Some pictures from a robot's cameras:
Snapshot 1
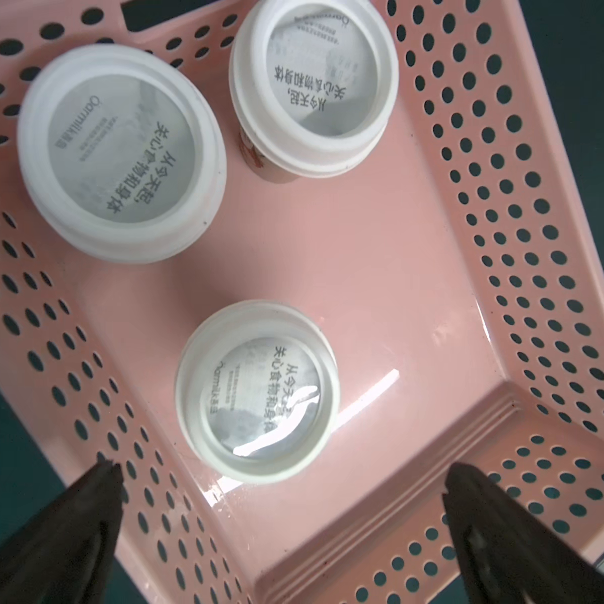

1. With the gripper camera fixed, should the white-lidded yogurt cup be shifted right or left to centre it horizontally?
right
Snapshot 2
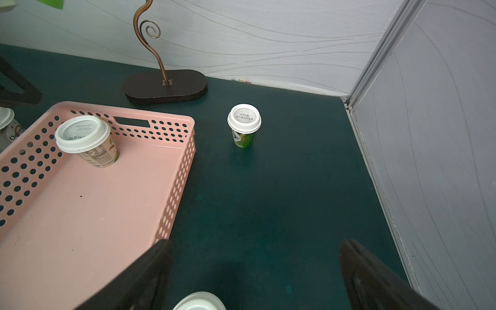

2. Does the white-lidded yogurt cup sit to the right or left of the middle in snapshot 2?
left
